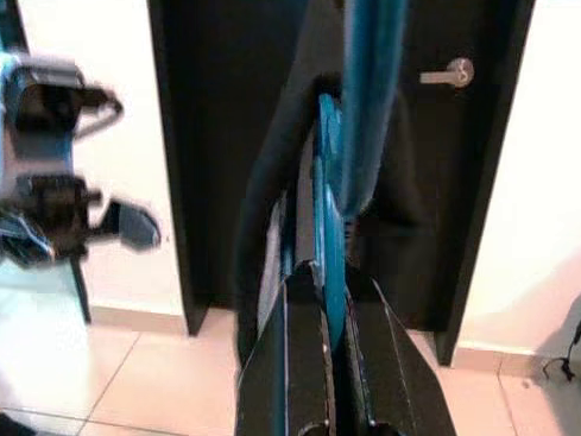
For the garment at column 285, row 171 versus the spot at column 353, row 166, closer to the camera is the spot at column 353, row 166.
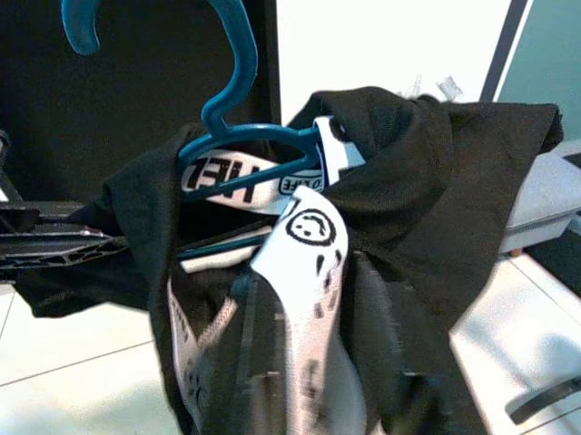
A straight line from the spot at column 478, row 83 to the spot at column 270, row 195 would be 1.284 m long.
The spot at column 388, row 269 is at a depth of 0.090 m.
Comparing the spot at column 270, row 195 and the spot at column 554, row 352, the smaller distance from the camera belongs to the spot at column 270, row 195.
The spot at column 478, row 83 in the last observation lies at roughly 1.223 m from the camera.
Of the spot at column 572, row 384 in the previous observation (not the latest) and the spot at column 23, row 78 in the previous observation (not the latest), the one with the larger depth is the spot at column 572, row 384 in the previous observation (not the latest).
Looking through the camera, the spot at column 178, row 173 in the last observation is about 0.171 m away.
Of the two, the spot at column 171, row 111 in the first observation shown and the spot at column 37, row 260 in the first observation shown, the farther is the spot at column 171, row 111 in the first observation shown.
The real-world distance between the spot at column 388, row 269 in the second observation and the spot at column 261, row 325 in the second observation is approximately 0.036 m.
